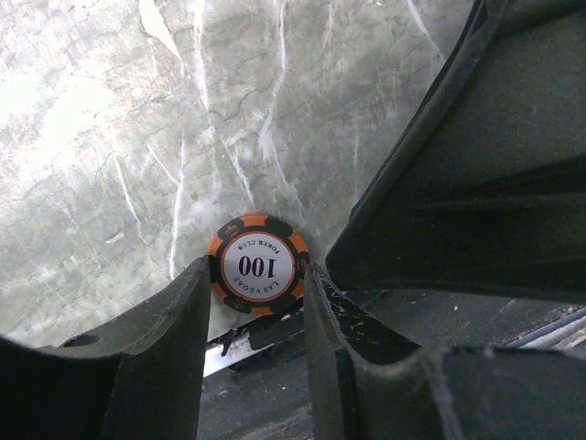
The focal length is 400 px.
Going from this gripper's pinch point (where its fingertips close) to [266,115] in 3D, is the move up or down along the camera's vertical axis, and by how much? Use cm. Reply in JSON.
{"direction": "up", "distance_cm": 5.6}

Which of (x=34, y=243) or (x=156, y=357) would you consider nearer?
(x=156, y=357)

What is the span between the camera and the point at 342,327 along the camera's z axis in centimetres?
8.6

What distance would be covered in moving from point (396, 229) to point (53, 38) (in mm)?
125

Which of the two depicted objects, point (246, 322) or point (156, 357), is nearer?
point (156, 357)

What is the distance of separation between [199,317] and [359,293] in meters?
0.075

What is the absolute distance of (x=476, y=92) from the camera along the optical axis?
8.6cm

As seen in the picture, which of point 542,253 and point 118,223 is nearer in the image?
point 542,253

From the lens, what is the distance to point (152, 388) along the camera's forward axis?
0.069 m

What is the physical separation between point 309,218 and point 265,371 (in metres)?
0.068

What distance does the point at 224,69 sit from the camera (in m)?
0.136

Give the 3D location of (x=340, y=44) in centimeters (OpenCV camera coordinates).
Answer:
(1.7, -6.2, 14.0)

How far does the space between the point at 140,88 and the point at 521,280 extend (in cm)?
12.8

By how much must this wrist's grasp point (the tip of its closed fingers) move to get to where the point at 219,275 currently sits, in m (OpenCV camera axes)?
(-0.016, 0.003, 0.001)

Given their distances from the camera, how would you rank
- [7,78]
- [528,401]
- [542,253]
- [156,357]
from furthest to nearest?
[7,78] → [542,253] → [156,357] → [528,401]

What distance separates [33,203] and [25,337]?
0.054m

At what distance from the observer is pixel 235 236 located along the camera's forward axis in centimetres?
14.7

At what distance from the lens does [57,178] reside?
0.136m

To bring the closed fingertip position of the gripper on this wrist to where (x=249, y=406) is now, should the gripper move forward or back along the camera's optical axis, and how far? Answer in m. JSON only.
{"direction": "forward", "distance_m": 0.019}

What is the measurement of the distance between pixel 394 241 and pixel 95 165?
10.5cm

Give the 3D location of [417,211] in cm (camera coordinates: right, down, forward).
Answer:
(3.2, -0.2, 10.2)

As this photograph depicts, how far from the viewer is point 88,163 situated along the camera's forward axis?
13.7cm

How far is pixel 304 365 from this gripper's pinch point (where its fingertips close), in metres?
0.050

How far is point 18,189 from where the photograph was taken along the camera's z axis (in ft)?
0.443

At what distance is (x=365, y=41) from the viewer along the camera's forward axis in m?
0.141

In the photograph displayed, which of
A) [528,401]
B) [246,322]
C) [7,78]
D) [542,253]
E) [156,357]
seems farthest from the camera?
[246,322]

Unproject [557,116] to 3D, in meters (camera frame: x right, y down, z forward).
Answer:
(0.054, -0.021, 0.083)
